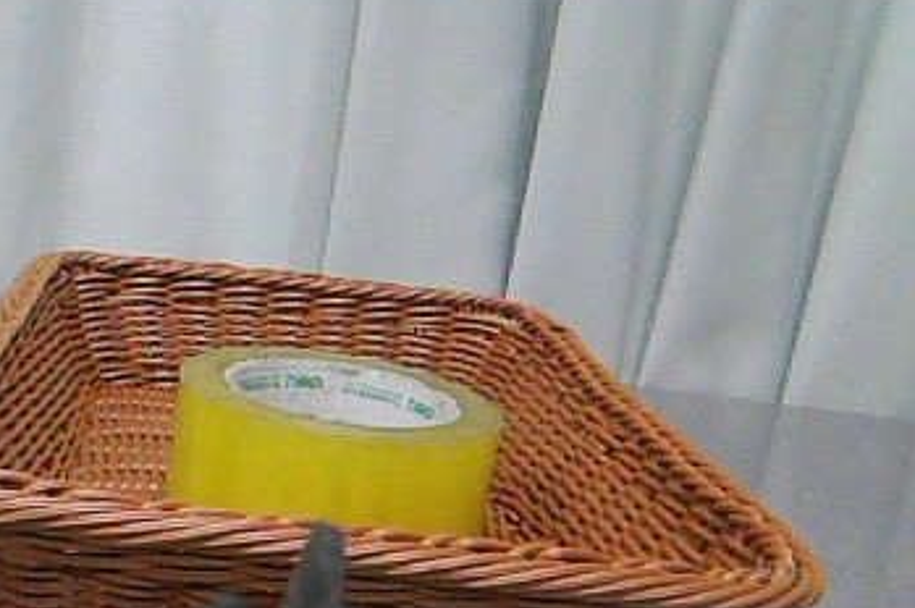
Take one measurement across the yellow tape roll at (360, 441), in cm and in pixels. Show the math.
Real size ≈ 10.4 cm
Edges: (177, 417), (495, 458)
Size in pixels = √((495 − 177)² + (458 − 417)²) = 321 px
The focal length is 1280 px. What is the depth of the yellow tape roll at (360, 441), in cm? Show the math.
Depth = focal length × real size / size in pixels = 1280 × 10.4 / 321 = 41.5 cm
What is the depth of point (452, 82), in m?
0.758
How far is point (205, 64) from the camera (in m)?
0.752
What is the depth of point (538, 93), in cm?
76.7
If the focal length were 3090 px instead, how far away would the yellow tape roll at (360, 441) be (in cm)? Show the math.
Depth = focal length × real size / size in pixels = 3090 × 10.4 / 321 = 100.1 cm
